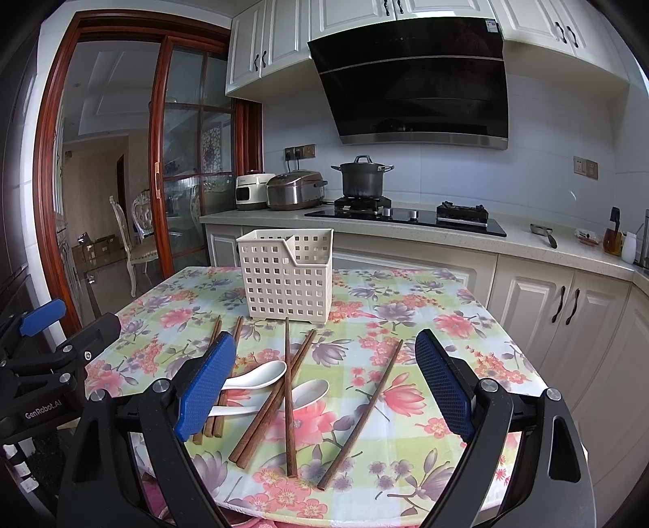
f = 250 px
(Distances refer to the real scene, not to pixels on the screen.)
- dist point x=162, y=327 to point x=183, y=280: 0.262 metres
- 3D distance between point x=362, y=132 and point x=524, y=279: 1.052 metres
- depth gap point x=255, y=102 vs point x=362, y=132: 0.347 metres
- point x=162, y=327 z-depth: 0.392 metres
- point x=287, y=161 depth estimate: 1.644 metres
